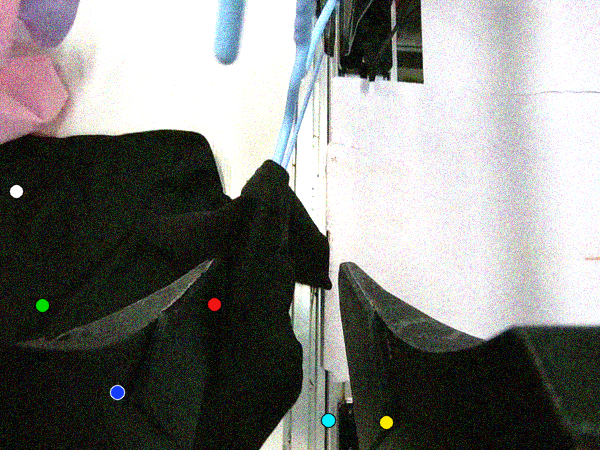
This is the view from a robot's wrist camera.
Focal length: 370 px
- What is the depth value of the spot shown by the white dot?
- 434 millimeters
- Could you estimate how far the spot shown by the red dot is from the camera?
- 130 millimeters
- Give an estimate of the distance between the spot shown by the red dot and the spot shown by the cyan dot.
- 359 millimeters
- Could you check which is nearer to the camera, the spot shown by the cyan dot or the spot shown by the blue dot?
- the spot shown by the blue dot
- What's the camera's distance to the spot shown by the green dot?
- 417 millimeters
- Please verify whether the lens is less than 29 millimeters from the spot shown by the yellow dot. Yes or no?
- no
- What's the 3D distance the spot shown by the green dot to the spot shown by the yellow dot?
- 465 millimeters
